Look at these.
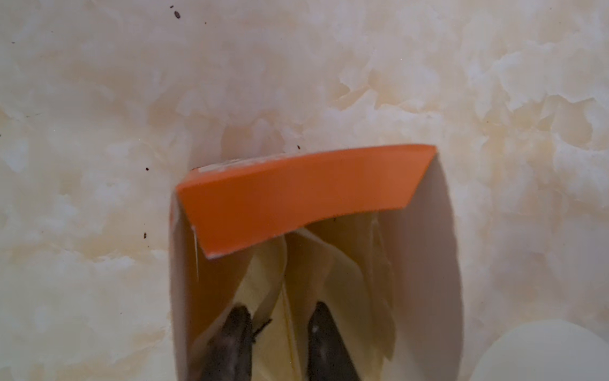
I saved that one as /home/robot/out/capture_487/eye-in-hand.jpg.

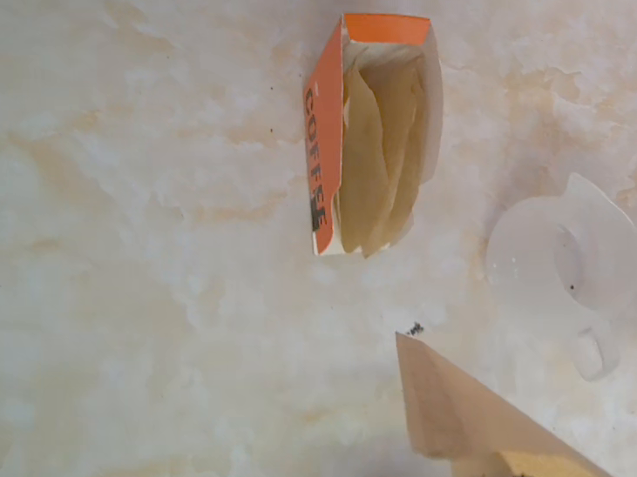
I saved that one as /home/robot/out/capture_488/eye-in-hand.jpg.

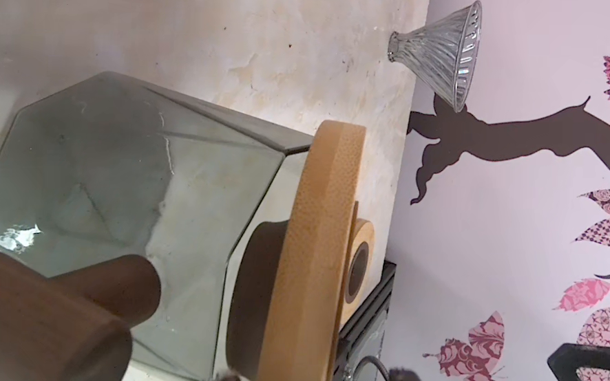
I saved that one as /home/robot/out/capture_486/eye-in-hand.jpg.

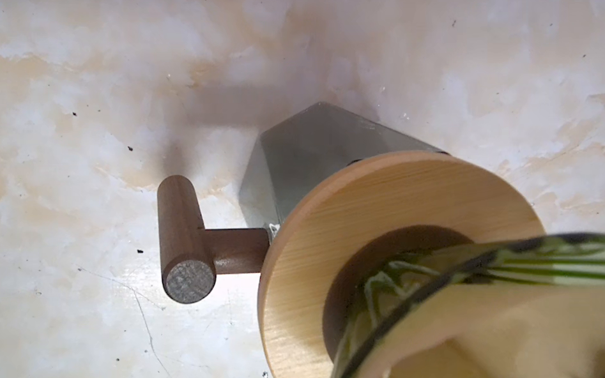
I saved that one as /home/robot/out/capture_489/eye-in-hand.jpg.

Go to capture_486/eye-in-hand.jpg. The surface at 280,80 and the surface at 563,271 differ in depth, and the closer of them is the surface at 280,80.
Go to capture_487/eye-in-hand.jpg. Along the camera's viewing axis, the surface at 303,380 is 4.5 inches out.
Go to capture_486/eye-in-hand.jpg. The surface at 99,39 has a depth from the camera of 6.9 inches.
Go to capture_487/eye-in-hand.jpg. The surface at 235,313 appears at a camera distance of 3.6 inches.
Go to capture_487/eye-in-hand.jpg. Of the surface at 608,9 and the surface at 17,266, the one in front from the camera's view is the surface at 17,266.
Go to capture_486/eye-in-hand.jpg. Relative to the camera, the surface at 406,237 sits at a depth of 29.9 inches.
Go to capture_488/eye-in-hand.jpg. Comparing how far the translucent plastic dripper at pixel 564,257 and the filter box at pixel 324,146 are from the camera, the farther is the translucent plastic dripper.
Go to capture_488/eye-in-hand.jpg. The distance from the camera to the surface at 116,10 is 16.7 inches.
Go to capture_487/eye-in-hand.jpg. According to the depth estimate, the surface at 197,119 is 6.7 inches from the camera.
